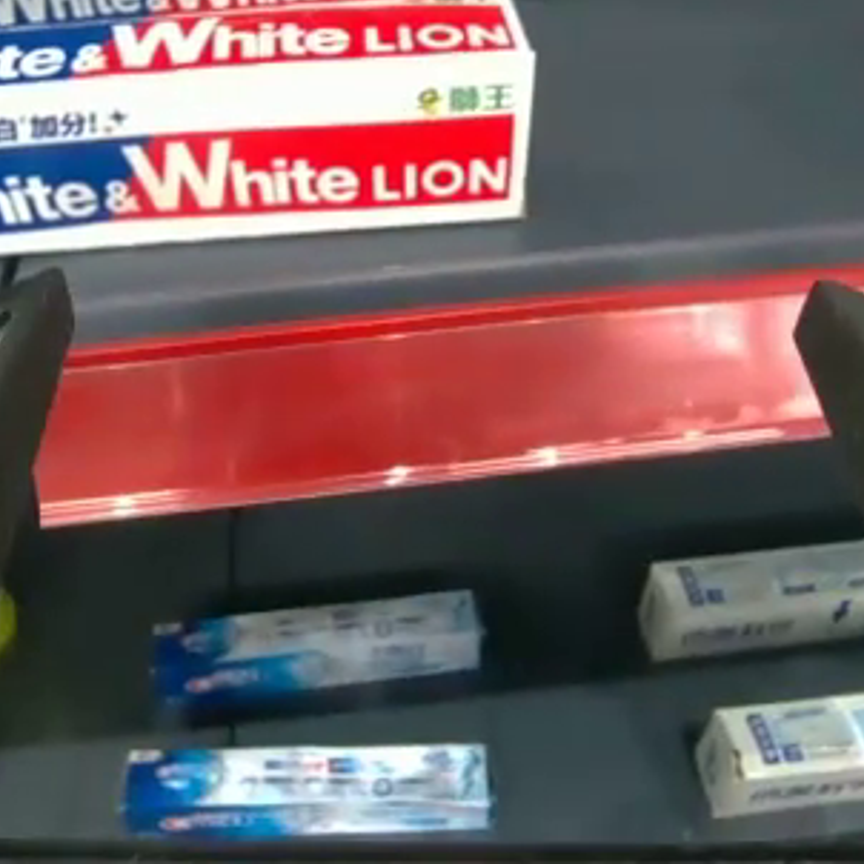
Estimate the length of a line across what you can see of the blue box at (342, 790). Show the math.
Actual size ~ 20.0 cm
Edges: (123, 795), (487, 788)
Size in the image = sqrt((487 - 123)**2 + (795 - 788)**2) = 364 px
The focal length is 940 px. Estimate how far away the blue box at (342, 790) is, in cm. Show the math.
Distance = focal length * actual size / size in the image = 940 * 20.0 / 364 = 51.6 cm
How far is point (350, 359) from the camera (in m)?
0.209
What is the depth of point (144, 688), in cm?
58.9
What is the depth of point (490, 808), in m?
0.517
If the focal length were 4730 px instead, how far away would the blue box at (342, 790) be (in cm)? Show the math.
Distance = focal length * actual size / size in the image = 4730 * 20.0 / 364 = 259.9 cm
